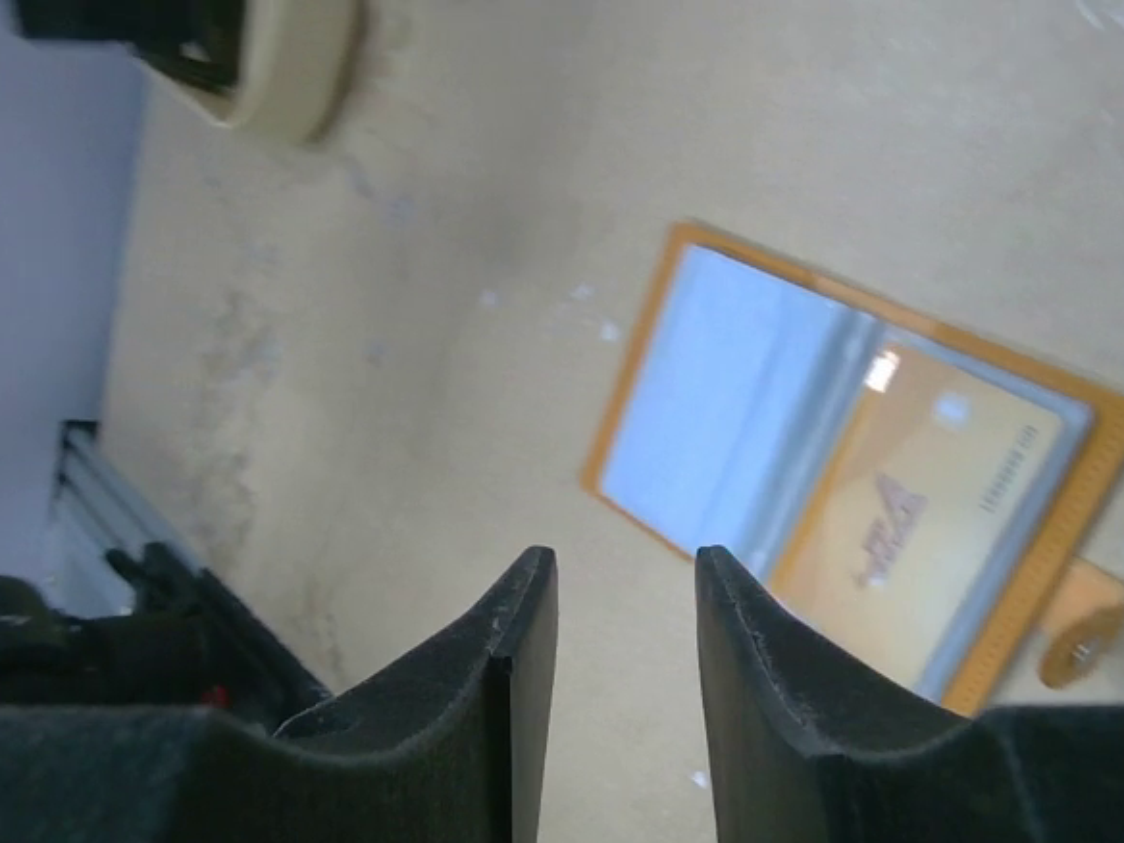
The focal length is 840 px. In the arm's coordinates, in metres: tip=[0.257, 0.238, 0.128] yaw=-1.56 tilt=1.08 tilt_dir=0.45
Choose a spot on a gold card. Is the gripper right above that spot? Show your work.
Gold card: at (949, 441)
Going straight down, the gripper lands at: (892, 535)
Gap right in the image ≈ 0.017 m
Gap up in the image ≈ 0.026 m
Image right, in the arm's axes = (cos(yaw), sin(yaw)) = (cos(-1.56), sin(-1.56)) = (0.011, -1.000)
Image up, in the arm's axes = (-sin(yaw), cos(yaw)) = (1.000, 0.011)
Move = gap right * image right + gap up * image up = 0.017 * (0.011, -1.000) + 0.026 * (1.000, 0.011) = (0.026, -0.017) m
Goal = tip + move = (0.257, 0.238) + (0.026, -0.017) = (0.283, 0.221) m
Length of the move = sqrt(0.026^2 + (-0.017)^2) = 0.031 m
Lined up (within 0.02 m)? 0.031 >= 0.02, so no
